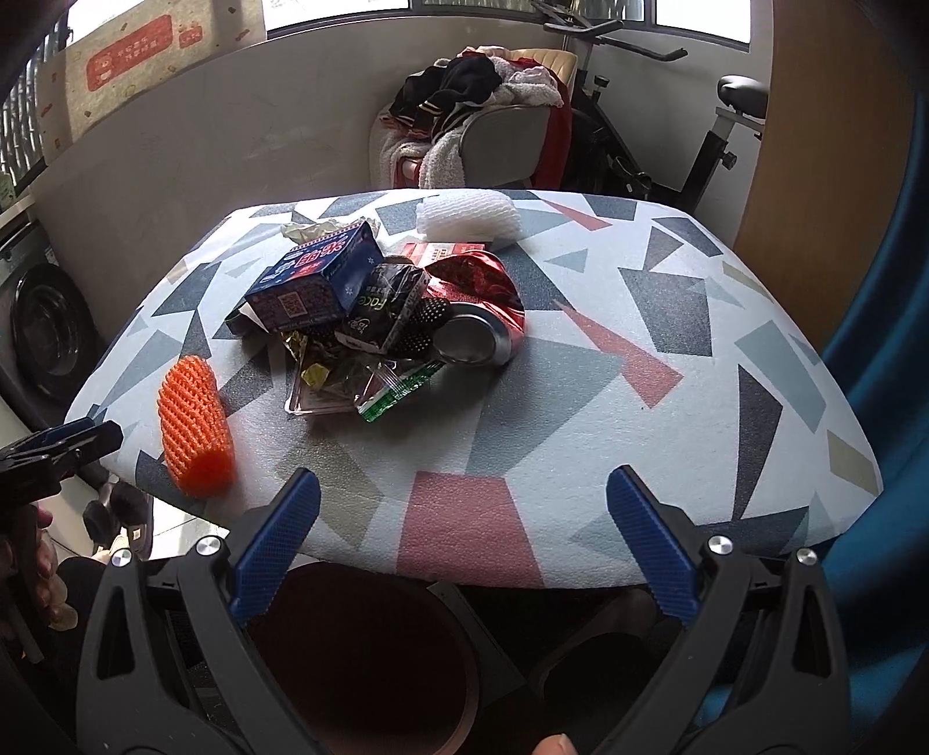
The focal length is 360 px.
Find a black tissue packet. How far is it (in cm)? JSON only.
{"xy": [392, 292], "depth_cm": 23.0}
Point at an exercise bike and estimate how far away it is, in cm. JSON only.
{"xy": [601, 164], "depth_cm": 103.7}
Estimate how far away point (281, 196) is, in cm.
109.4
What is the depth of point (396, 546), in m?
0.192
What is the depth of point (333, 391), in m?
0.246
